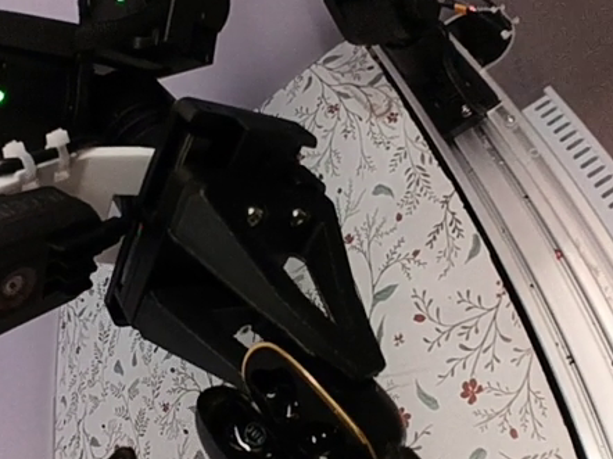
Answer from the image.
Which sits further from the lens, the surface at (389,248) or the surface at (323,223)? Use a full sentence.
Checking the surface at (323,223) against the surface at (389,248), the farther from the camera turns out to be the surface at (389,248).
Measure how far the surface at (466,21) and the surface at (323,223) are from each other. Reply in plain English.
Straight-line distance, the surface at (466,21) to the surface at (323,223): 434 millimeters.
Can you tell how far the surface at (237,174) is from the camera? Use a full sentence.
The camera sees the surface at (237,174) at a depth of 164 millimeters.
